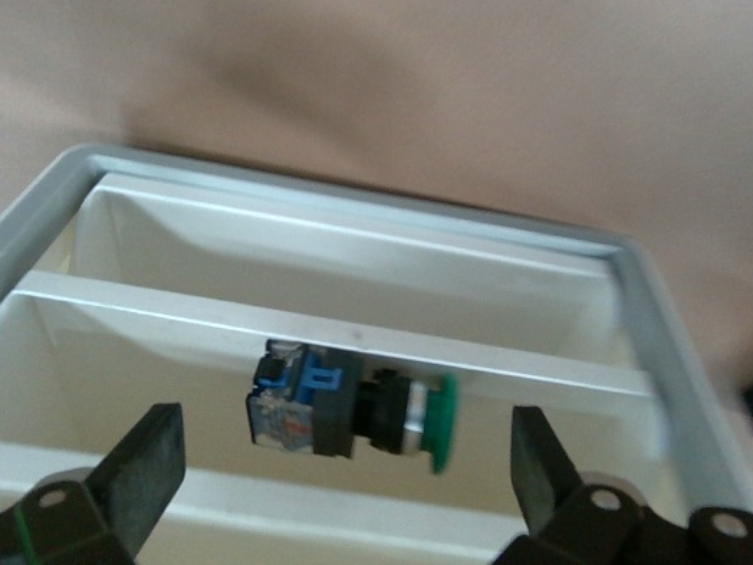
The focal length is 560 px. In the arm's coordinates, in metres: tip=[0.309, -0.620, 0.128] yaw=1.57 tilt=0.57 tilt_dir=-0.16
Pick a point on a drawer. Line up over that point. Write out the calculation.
Drawer: at (322, 263)
Where the gripper would land: (389, 180)
Gap right in the image: about -0.032 m
Gap up in the image: about -0.036 m
Image right, in the arm's axes = (cos(yaw), sin(yaw)) = (cos(1.57), sin(1.57)) = (0.001, 1.000)
Image up, in the arm's axes = (-sin(yaw), cos(yaw)) = (-1.000, 0.001)
Move = gap right * image right + gap up * image up = -0.032 * (0.001, 1.000) + (-0.036) * (-1.000, 0.001) = (0.036, -0.032) m
New position = tip + move = (0.309, -0.620) + (0.036, -0.032) = (0.345, -0.652) m
Length of the move = sqrt(0.036^2 + (-0.032)^2) = 0.048 m
Lined up to begin with (within 0.02 m)? 0.048 >= 0.02, so no
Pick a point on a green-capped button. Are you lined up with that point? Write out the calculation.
Green-capped button: at (349, 410)
Where the gripper would land: (389, 180)
Gap right in the image: about -0.005 m
Gap up in the image: about -0.028 m
Image right, in the arm's axes = (cos(yaw), sin(yaw)) = (cos(1.57), sin(1.57)) = (0.001, 1.000)
Image up, in the arm's axes = (-sin(yaw), cos(yaw)) = (-1.000, 0.001)
Move = gap right * image right + gap up * image up = -0.005 * (0.001, 1.000) + (-0.028) * (-1.000, 0.001) = (0.028, -0.005) m
New position = tip + move = (0.309, -0.620) + (0.028, -0.005) = (0.337, -0.625) m
Length of the move = sqrt(0.028^2 + (-0.005)^2) = 0.028 m
Lined up (within 0.02 m)? 0.028 >= 0.02, so no
